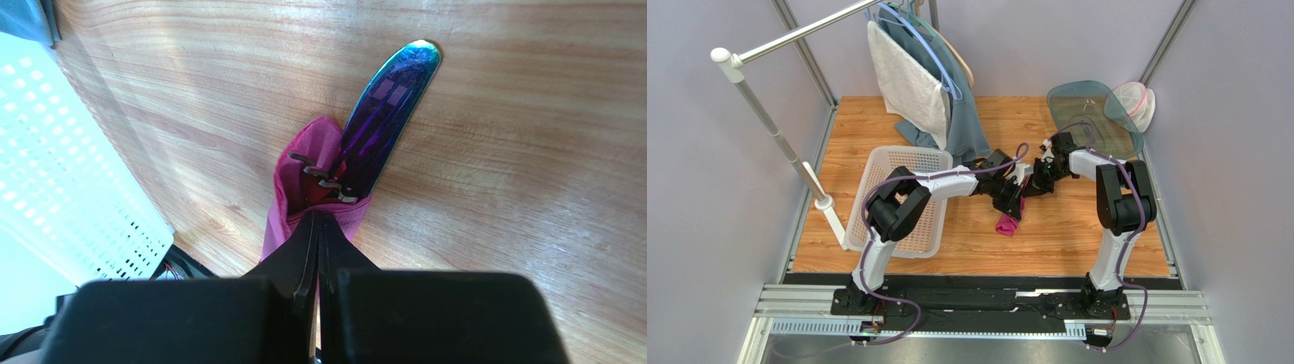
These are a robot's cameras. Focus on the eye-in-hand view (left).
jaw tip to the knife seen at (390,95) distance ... 7.3 cm
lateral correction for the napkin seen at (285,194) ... left
